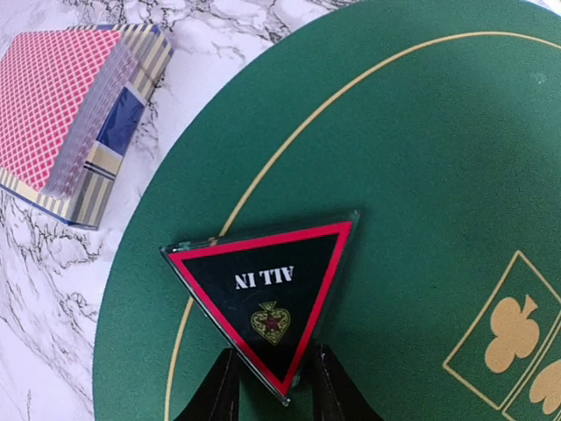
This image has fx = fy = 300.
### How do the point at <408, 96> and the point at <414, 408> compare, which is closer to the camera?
the point at <414, 408>

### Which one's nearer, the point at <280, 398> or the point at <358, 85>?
the point at <280, 398>

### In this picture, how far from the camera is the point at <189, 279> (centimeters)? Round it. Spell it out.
nine centimetres

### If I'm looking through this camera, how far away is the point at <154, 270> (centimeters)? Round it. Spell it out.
eleven centimetres

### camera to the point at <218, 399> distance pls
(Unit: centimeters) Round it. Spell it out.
six centimetres

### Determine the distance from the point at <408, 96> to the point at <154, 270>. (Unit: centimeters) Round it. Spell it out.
twelve centimetres

